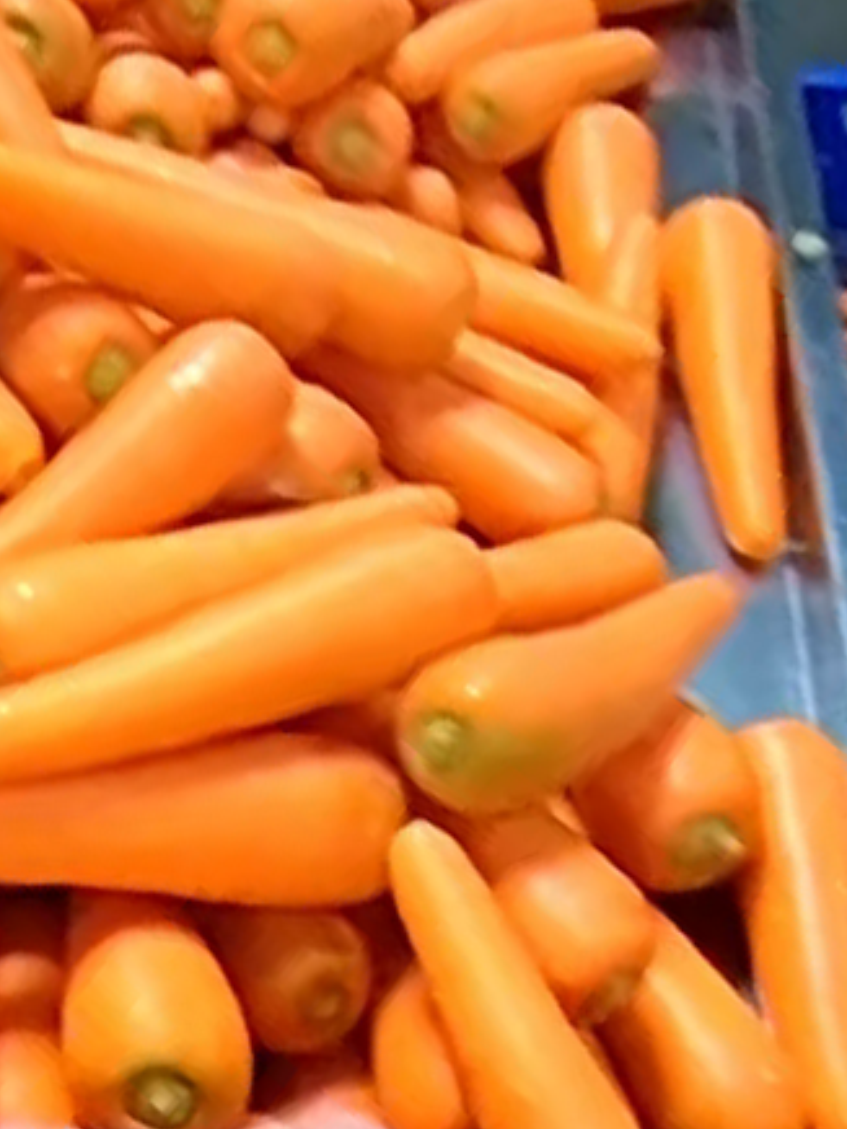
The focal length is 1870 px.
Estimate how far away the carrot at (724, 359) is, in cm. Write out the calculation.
Endpoints: (724, 196), (742, 562)
Physical span ≈ 14.8 cm
Span in the image = √((742 − 724)² + (562 − 196)²) = 366 px
Depth = focal length × physical span ÷ span in the image = 1870 × 14.8 ÷ 366 = 75.6 cm
